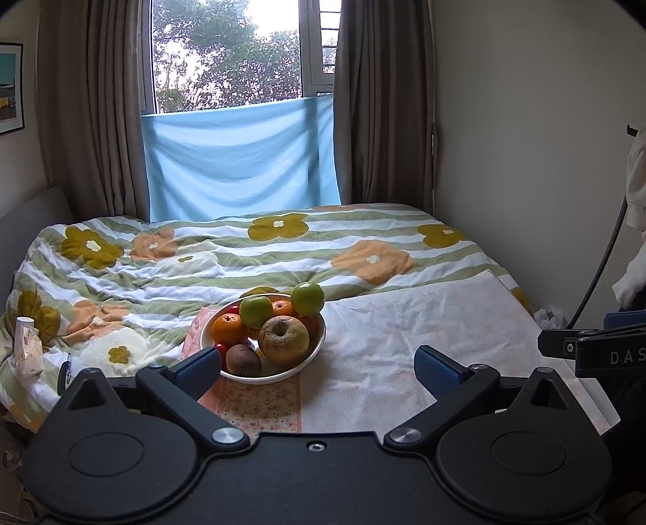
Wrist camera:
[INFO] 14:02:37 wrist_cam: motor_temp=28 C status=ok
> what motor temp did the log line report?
The log line reports a motor temp of 28 C.
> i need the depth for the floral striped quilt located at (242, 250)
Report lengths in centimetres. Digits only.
115.3
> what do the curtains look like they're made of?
They look like woven fabric.
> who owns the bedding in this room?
Can't tell from the photo who owns it.
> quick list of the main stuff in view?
bed, floral bedding, fruit bowl, curtains, window, picture frame, black gripper
